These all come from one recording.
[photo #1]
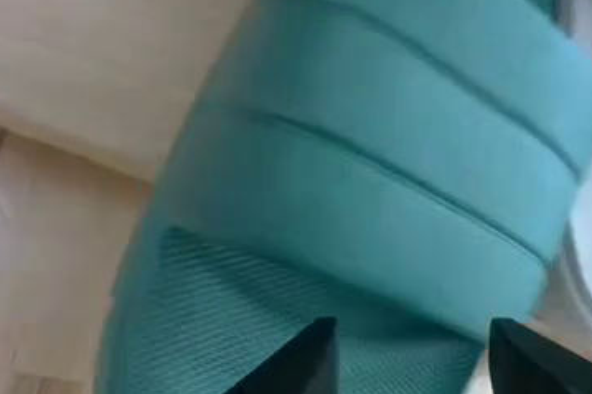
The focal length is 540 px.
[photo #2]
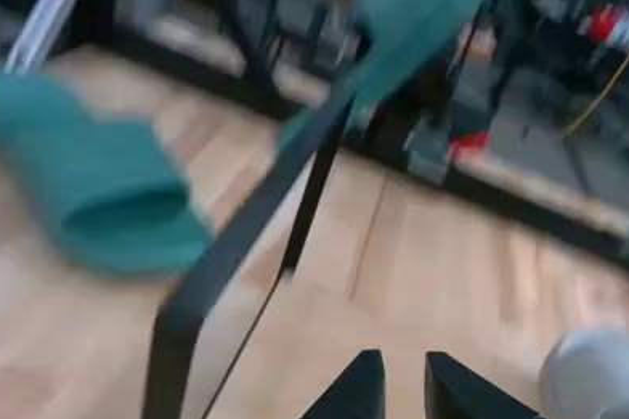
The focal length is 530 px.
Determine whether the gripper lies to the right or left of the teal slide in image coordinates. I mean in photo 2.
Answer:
Right.
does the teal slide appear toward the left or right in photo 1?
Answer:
Right.
